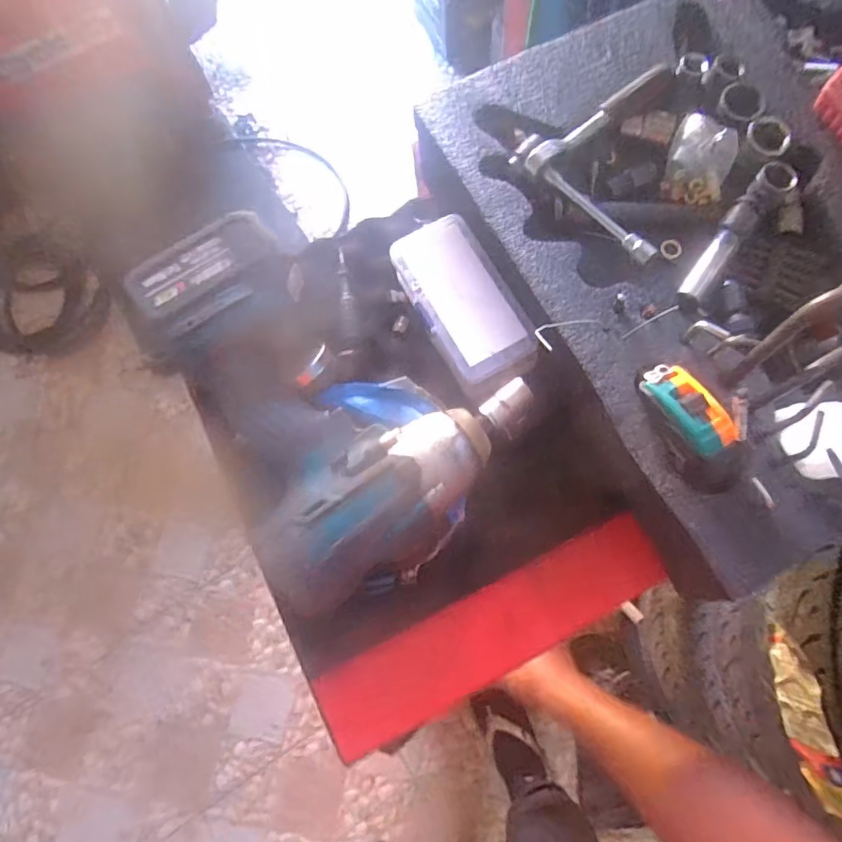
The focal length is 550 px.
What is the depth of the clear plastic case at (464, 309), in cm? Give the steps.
Opposite edges: (418, 229), (510, 379)
Actual span across the line of sight ≈ 13.9 cm
Span in pixels = √((510 - 418)² + (379 - 229)²) = 176 px
Depth = focal length · actual span / span in pixels = 550 · 13.9 / 176 = 43.4 cm
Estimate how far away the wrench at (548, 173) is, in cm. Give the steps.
Opposite edges: (647, 70), (647, 265)
Actual span across the line of sight ≈ 14.2 cm
Span in pixels = 265 - 70 = 195 px
Depth = focal length · actual span / span in pixels = 550 · 14.2 / 195 = 40.1 cm
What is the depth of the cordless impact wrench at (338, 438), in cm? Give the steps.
Opposite edges: (235, 211), (414, 576)
Actual span across the line of sight ≈ 29.2 cm
Span in pixels = √((414 - 235)² + (576 - 211)²) = 407 px
Depth = focal length · actual span / span in pixels = 550 · 29.2 / 407 = 39.5 cm
